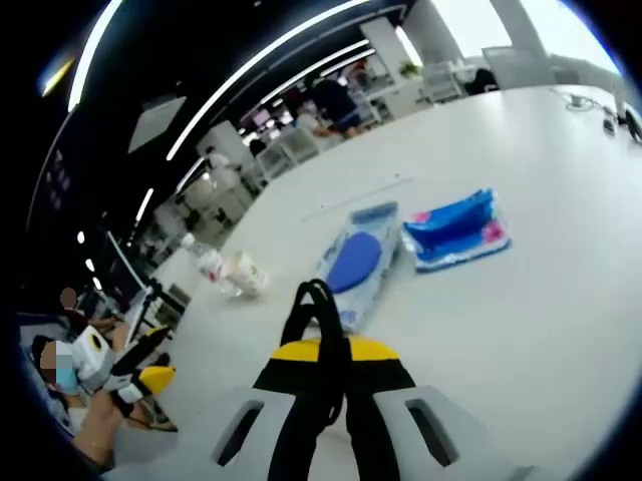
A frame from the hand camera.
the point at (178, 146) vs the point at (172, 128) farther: the point at (178, 146)
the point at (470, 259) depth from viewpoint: 21.4 centimetres
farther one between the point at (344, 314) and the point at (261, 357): the point at (261, 357)
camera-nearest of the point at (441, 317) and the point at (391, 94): the point at (441, 317)
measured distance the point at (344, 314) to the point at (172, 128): 498.7 centimetres
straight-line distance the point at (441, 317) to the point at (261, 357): 25.7 centimetres
